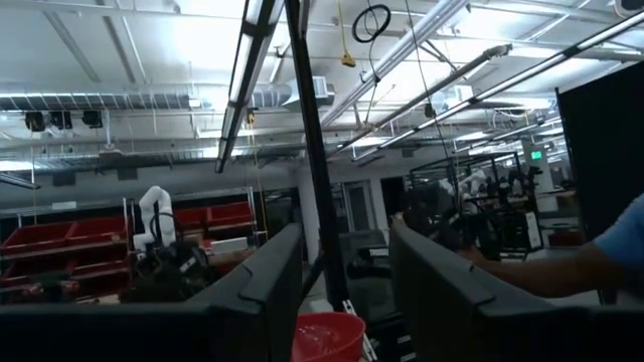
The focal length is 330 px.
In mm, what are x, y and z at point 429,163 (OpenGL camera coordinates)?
(1693, 331, -5247)

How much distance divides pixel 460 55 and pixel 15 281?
197.38 inches

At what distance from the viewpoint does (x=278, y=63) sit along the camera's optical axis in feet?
11.45

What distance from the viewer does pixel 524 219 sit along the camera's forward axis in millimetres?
4469

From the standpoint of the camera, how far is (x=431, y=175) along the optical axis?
5110 millimetres

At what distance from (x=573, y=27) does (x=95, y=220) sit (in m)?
5.46

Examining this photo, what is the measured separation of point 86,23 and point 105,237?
1.95 metres

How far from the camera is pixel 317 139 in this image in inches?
32.94

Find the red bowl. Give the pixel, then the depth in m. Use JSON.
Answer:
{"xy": [327, 337], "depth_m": 0.672}

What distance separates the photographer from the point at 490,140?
505.2 centimetres

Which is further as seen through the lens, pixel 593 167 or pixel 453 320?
pixel 593 167

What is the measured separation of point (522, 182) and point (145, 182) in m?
5.51

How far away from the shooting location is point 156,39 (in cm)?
293.1

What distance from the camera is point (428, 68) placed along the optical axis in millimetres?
3984

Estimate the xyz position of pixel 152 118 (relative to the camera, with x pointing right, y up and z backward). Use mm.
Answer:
(-2125, 815, -4008)

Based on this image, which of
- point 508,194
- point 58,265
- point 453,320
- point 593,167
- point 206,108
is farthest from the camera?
point 508,194

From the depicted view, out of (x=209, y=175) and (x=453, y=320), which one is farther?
(x=209, y=175)

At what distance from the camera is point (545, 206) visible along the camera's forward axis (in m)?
4.61
